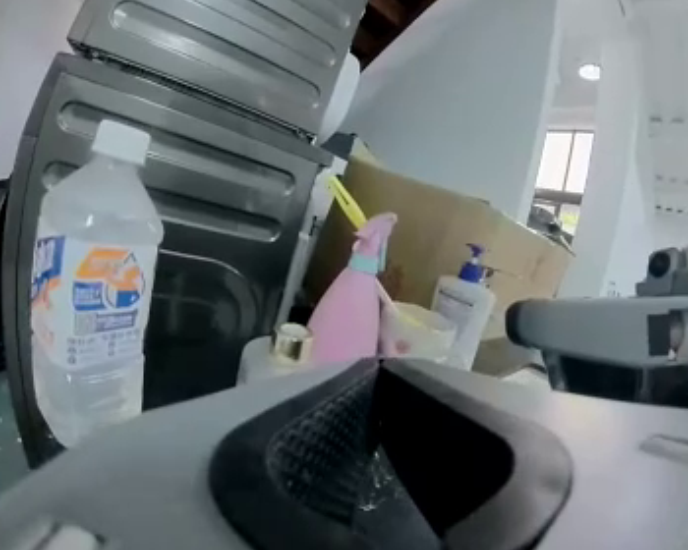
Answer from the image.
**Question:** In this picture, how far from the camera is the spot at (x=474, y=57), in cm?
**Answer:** 111.7 cm.

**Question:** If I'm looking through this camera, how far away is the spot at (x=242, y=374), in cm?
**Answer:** 21.9 cm.

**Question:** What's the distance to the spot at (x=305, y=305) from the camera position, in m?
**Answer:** 0.980 m.

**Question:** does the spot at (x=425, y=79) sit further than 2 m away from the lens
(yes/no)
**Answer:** No.

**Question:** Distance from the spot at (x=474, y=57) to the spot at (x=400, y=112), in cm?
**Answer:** 52.6 cm.

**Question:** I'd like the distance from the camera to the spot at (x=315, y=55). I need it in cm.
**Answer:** 47.5 cm.

